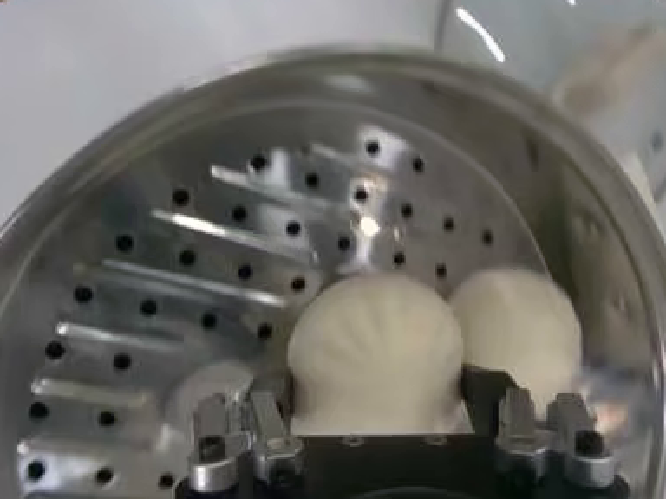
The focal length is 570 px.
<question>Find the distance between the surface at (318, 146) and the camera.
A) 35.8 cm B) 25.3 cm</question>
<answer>B)</answer>
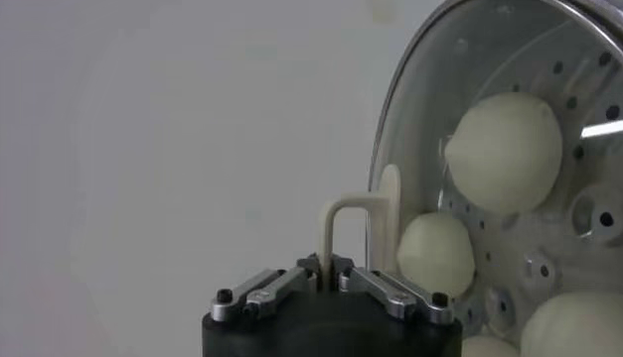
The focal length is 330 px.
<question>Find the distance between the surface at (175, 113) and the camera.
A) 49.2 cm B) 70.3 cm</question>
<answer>A)</answer>
